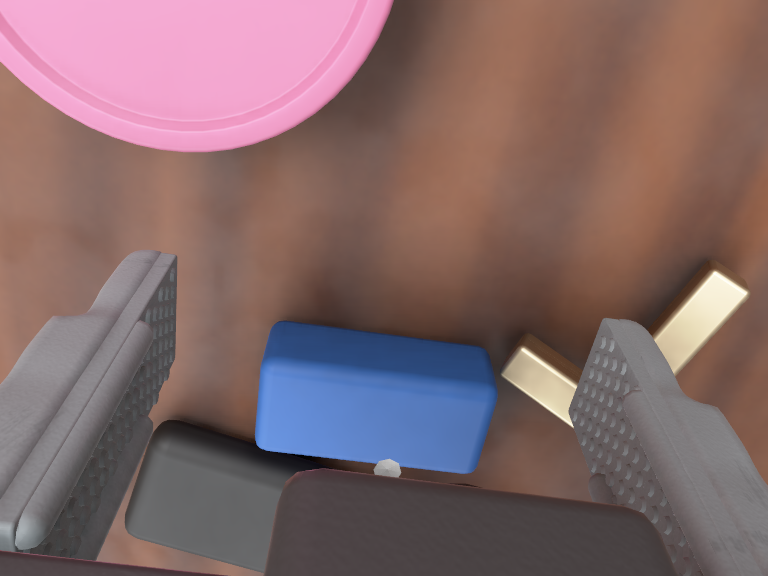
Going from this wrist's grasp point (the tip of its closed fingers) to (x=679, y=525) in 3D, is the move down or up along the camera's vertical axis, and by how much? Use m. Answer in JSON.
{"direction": "down", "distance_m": 0.027}

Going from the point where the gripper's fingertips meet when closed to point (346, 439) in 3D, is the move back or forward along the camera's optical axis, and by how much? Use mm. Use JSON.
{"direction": "forward", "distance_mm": 76}

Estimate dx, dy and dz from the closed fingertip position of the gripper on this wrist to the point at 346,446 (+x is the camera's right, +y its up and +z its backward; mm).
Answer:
(-13, -43, -77)

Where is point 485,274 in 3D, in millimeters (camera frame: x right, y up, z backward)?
(35, 5, -236)

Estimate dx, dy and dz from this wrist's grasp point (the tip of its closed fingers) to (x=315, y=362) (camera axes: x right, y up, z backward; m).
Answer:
(-0.023, -0.013, -0.065)

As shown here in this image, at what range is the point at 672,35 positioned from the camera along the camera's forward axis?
19.8 centimetres

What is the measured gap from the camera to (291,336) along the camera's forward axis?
0.23m

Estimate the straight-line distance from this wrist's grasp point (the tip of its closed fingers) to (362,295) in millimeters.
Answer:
84

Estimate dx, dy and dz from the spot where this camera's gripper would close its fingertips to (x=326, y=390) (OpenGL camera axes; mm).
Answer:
(-19, -22, -66)

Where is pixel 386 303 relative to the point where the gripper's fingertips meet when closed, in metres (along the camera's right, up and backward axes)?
(0.001, 0.006, -0.084)

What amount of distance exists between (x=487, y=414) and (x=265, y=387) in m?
0.07

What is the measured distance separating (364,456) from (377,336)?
0.137 ft

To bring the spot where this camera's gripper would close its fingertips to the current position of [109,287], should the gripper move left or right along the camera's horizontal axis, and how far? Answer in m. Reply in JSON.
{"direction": "left", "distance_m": 0.053}

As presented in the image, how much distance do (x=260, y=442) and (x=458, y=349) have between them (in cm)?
7.6

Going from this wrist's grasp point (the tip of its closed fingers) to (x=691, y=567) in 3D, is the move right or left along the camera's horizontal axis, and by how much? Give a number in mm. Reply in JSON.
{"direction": "right", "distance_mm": 48}

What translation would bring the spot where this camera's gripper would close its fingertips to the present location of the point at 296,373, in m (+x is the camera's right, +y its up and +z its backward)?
(-0.029, -0.016, -0.063)

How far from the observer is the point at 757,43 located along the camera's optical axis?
0.20 m

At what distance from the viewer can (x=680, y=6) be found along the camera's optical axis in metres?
0.19

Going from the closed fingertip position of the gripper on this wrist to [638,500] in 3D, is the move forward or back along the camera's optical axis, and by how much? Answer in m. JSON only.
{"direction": "back", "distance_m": 0.033}

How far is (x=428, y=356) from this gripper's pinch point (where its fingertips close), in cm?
8.0
